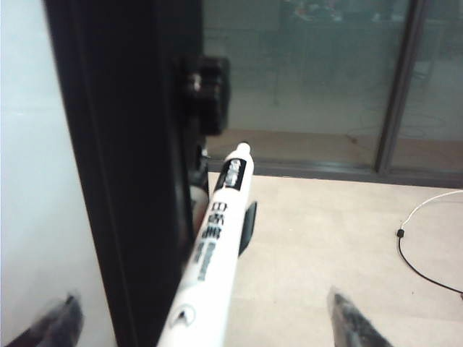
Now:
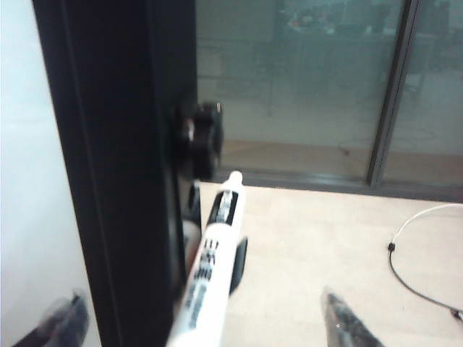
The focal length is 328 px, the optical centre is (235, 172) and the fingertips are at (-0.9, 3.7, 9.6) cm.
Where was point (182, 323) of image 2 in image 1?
[191, 277]
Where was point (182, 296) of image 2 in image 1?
[190, 256]
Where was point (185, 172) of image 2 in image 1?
[191, 130]
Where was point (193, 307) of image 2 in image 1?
[202, 262]
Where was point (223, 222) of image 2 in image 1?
[231, 187]
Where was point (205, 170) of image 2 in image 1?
[212, 126]
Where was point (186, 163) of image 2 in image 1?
[192, 121]
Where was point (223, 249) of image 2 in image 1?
[232, 211]
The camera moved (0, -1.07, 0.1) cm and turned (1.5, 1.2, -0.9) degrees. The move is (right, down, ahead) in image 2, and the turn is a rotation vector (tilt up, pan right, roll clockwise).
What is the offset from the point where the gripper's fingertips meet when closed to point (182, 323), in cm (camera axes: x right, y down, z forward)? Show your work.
In image 1: (191, 277)
Lens distortion: small
Without the rotation = (191, 277) rotated by (-1.5, -1.2, 0.9) degrees = (182, 286)
Parallax in y = 286 - 323 = -37 px
Pixels from centre = 286 - 172 = 114 px
Depth = (focal length × move down - pixels from centre × move ahead) / parallax = (328 × (-1.07) - 114 × 0.1) / (-37) = (-350.96 - 11.4) / (-37) = -362.36 / (-37) = 9.8 cm
Right of the camera = (x - centre x) × depth / focal length = (182 - 235) × 9.8 / 328 = -1.6 cm
Down from the camera = (y - centre y) × depth / focal length = (323 - 172) × 9.8 / 328 = 4.5 cm
Offset = (right, down, depth) - fingertips = (-1.6, 4.5, 9.8) - (-0.9, 3.7, 9.6) = (-0.7, 0.8, 0.2) cm
If I closed now, would that point be between the fingertips? yes
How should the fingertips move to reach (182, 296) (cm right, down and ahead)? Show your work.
In image 1: (190, 256)
Lens distortion: small
Without the rotation = (190, 256) rotated by (-1.5, -1.2, 0.9) degrees = (181, 265)
Parallax in y = 265 - 296 = -31 px
Pixels from centre = 265 - 172 = 93 px
Depth = (focal length × move down - pixels from centre × move ahead) / parallax = (328 × (-1.07) - 93 × 0.1) / (-31) = (-350.96 - 9.3) / (-31) = -360.26 / (-31) = 11.6 cm
Right of the camera = (x - centre x) × depth / focal length = (182 - 235) × 11.6 / 328 = -1.9 cm
Down from the camera = (y - centre y) × depth / focal length = (296 - 172) × 11.6 / 328 = 4.4 cm
Offset = (right, down, depth) - fingertips = (-1.9, 4.4, 11.6) - (-0.9, 3.7, 9.6) = (-1.0, 0.7, 2.0) cm
If I closed now, would that point be between the fingertips? maybe
